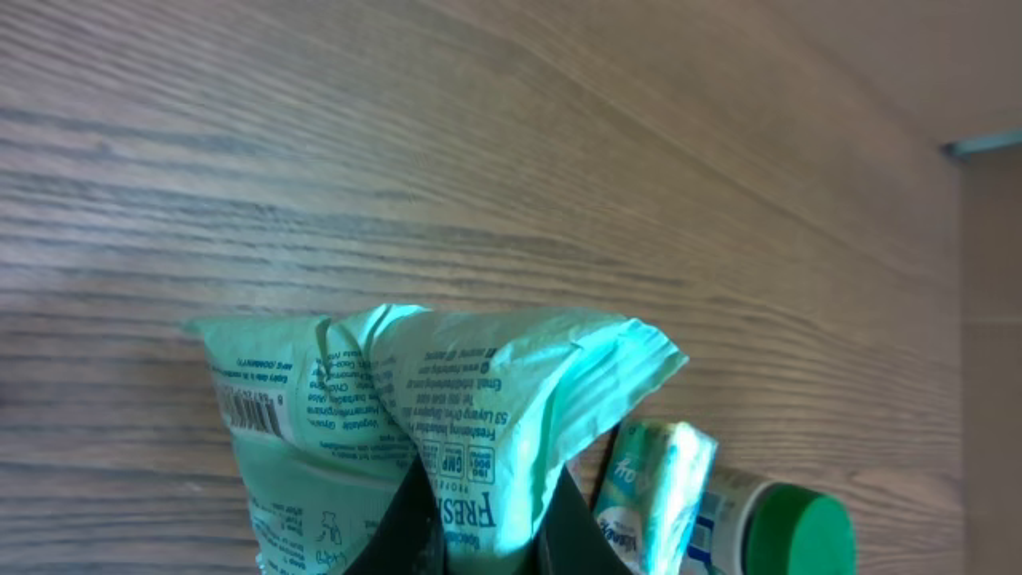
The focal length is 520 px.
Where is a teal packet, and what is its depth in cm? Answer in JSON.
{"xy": [661, 460], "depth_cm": 26.7}
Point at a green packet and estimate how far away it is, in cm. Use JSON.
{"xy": [487, 392], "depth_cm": 7.1}
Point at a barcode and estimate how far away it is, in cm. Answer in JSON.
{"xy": [249, 409], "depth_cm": 10.3}
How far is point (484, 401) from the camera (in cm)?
7.0
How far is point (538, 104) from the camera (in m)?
0.289
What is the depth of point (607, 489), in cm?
28.6
